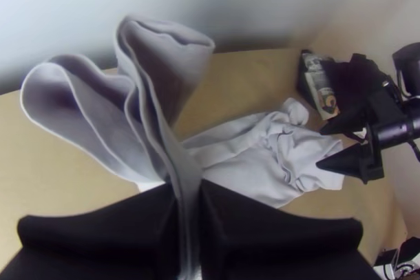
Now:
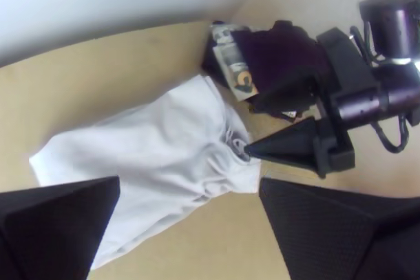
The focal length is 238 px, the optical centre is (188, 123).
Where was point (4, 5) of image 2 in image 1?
[136, 12]
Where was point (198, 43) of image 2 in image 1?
[293, 67]
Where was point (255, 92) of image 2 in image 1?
[336, 113]
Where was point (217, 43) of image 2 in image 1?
[308, 70]
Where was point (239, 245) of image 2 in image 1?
hidden
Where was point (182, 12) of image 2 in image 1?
[271, 38]
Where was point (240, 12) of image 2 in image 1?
[316, 40]
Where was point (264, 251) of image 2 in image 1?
hidden
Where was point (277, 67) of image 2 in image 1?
[356, 94]
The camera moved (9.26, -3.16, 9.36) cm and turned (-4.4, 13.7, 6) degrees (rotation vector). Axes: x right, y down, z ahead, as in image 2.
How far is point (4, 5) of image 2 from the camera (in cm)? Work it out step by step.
In image 1: (136, 12)
Lens distortion: too large to triangulate
Depth by eye ≈ 27.9 cm
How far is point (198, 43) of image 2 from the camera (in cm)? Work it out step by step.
In image 1: (293, 67)
Lens distortion: too large to triangulate
Depth by eye ≈ 54.4 cm
